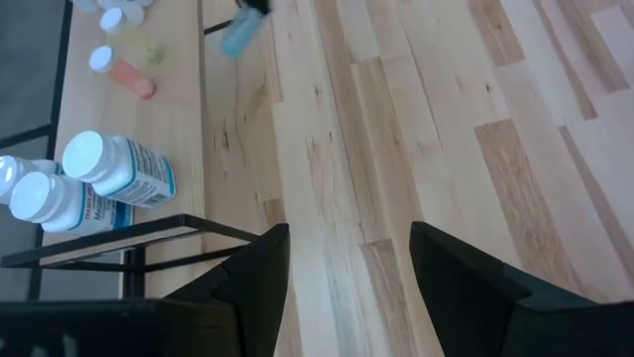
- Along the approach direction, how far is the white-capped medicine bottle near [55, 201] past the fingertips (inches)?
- ~5.2 in.
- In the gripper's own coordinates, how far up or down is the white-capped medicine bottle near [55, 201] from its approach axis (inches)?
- 1.8 in down.
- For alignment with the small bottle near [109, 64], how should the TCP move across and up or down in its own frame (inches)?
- 8.5 in to the left, 2.2 in up.
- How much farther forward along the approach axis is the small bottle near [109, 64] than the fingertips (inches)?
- ~9.2 in.
